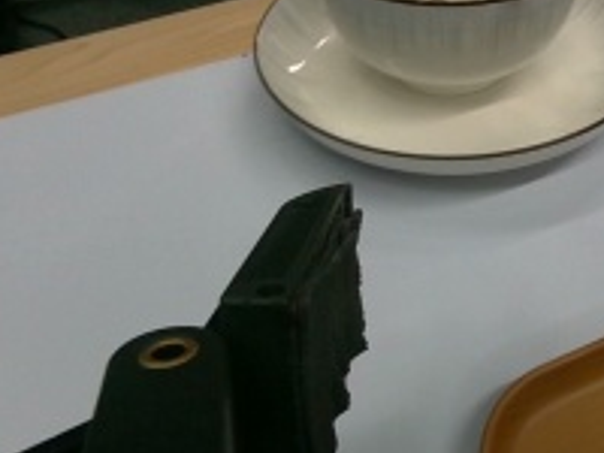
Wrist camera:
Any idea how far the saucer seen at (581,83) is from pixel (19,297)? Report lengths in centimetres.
Roughly 24.9 centimetres.

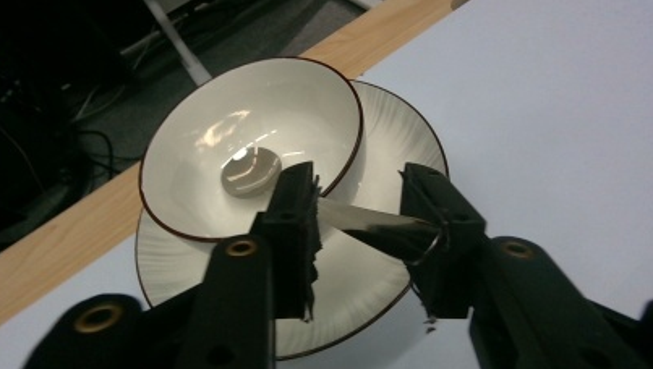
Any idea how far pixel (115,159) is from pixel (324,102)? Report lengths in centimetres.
Roughly 142.9 centimetres.

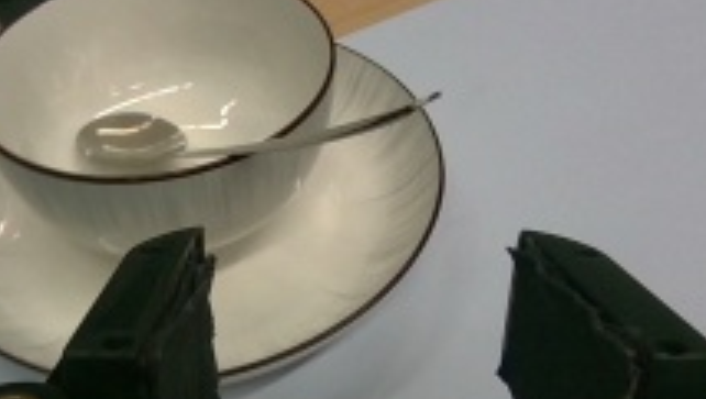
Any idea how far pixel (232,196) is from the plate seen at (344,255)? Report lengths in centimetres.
Roughly 6.2 centimetres.

